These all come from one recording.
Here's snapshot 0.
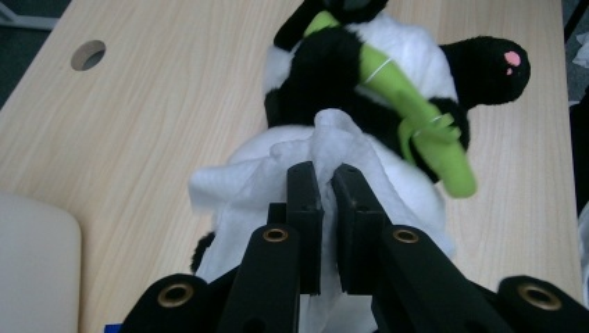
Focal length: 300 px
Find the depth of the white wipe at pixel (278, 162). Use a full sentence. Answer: The estimated depth of the white wipe at pixel (278, 162) from the camera is 10.6 centimetres.
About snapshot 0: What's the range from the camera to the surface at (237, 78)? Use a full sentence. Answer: Along the camera's viewing axis, the surface at (237, 78) is 32.1 centimetres out.
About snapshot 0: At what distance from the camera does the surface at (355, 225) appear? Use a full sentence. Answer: The distance between the camera and the surface at (355, 225) comes out to 7.4 centimetres.
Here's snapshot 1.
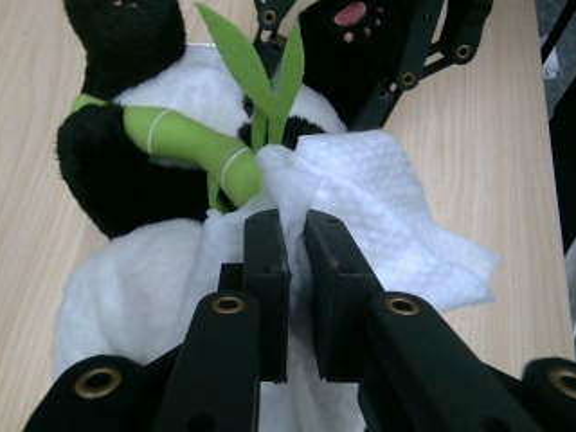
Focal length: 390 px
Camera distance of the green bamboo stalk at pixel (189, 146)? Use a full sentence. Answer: The depth of the green bamboo stalk at pixel (189, 146) is 14.5 centimetres.
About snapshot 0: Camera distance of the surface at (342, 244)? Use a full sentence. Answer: The camera sees the surface at (342, 244) at a depth of 8.1 centimetres.
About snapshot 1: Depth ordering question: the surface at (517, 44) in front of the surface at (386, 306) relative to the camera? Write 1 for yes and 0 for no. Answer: 0
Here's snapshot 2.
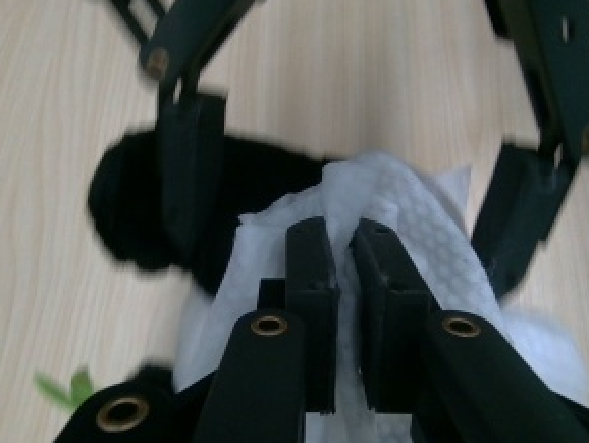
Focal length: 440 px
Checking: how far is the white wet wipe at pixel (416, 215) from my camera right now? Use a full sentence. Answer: The camera is separated from the white wet wipe at pixel (416, 215) by 9.4 centimetres.
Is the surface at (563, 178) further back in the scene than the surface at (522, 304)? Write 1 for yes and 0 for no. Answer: 0
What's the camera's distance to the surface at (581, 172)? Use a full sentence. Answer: The depth of the surface at (581, 172) is 25.3 centimetres.
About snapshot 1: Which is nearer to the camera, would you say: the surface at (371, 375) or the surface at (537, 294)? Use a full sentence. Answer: Of the two, the surface at (371, 375) and the surface at (537, 294), the one nearest the camera is the surface at (371, 375).
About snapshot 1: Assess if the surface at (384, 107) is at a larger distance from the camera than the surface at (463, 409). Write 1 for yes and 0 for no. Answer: 1
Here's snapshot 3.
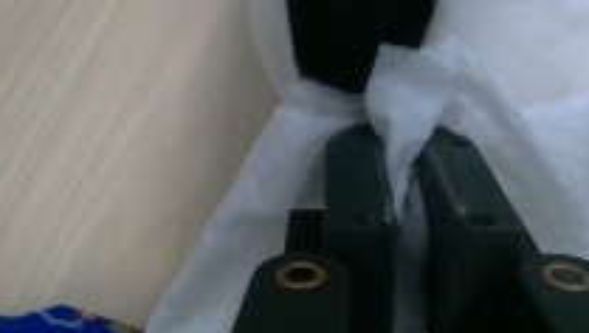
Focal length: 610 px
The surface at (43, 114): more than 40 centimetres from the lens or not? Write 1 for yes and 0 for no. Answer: 0
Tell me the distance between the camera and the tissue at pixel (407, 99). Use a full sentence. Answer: The camera depth at the tissue at pixel (407, 99) is 9.4 centimetres.
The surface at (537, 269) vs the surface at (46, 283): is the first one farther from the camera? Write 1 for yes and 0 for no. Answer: 0
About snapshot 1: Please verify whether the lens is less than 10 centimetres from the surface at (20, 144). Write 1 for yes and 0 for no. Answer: 0
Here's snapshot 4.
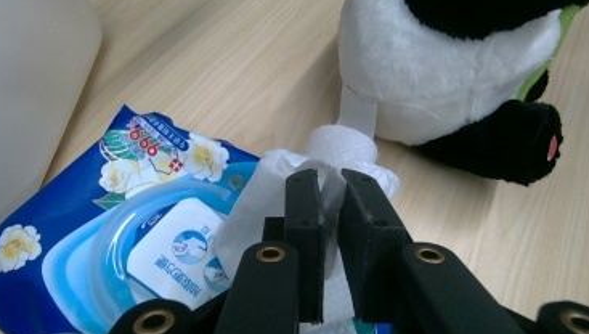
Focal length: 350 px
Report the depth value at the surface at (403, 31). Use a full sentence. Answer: In this image, the depth of the surface at (403, 31) is roughly 16.5 centimetres.
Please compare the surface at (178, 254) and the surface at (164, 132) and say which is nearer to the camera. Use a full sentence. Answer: Looking at the surface at (178, 254) and the surface at (164, 132), the camera sits closer to the surface at (178, 254).
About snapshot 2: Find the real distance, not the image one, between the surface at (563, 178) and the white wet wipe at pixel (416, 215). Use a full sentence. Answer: A string stretched from the surface at (563, 178) to the white wet wipe at pixel (416, 215) would measure 3.6 centimetres.
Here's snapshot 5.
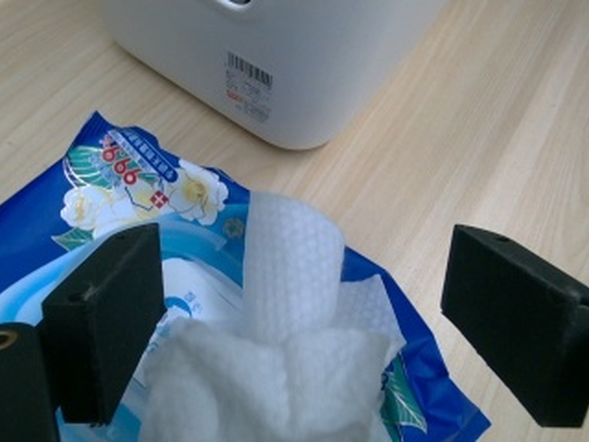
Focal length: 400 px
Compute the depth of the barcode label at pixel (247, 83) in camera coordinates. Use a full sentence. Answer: Along the camera's viewing axis, the barcode label at pixel (247, 83) is 19.2 centimetres out.
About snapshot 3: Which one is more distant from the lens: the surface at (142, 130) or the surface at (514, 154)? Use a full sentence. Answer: Comparing the surface at (142, 130) with the surface at (514, 154), the object at greater depth is the surface at (142, 130).
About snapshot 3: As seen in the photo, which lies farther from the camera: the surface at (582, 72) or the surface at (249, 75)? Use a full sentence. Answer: Of the surface at (582, 72) and the surface at (249, 75), the one sitting further away is the surface at (249, 75).
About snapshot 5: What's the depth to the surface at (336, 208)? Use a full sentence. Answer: Seen from the camera, the surface at (336, 208) lies at a depth of 22.5 centimetres.
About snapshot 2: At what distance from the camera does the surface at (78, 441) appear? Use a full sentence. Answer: Seen from the camera, the surface at (78, 441) lies at a depth of 5.2 centimetres.
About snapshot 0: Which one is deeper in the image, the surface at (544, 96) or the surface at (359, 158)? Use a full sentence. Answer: Out of the surface at (359, 158) and the surface at (544, 96), the one further from the camera is the surface at (544, 96).
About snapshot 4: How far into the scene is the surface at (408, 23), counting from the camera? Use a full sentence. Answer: Relative to the camera, the surface at (408, 23) sits at a depth of 16.3 centimetres.
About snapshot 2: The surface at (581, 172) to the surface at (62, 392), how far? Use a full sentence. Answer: The real-world distance between the surface at (581, 172) and the surface at (62, 392) is approximately 32.3 centimetres.
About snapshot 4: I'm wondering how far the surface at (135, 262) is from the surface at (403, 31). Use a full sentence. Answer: The distance from the surface at (403, 31) to the surface at (135, 262) is 15.8 centimetres.
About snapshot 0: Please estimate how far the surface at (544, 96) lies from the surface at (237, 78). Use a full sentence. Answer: A straight line from the surface at (544, 96) to the surface at (237, 78) would be 28.4 centimetres long.
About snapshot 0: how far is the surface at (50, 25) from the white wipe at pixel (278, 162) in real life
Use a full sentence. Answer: Taking depth into account, the white wipe at pixel (278, 162) and the surface at (50, 25) are 194.5 centimetres apart.
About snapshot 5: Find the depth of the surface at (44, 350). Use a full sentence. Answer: From where the picture was taken, the surface at (44, 350) is about 6.2 centimetres away.
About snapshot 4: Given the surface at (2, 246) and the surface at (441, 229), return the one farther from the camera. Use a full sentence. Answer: Looking at the surface at (2, 246) and the surface at (441, 229), the one further back is the surface at (441, 229).
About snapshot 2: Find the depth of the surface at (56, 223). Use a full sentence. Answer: The distance between the camera and the surface at (56, 223) comes out to 29.0 centimetres.
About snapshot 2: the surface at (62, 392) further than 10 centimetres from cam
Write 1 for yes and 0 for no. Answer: 1
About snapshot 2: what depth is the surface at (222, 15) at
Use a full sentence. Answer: The camera is separated from the surface at (222, 15) by 10.7 centimetres.
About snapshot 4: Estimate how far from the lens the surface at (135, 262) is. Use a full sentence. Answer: The estimated depth of the surface at (135, 262) from the camera is 14.3 centimetres.
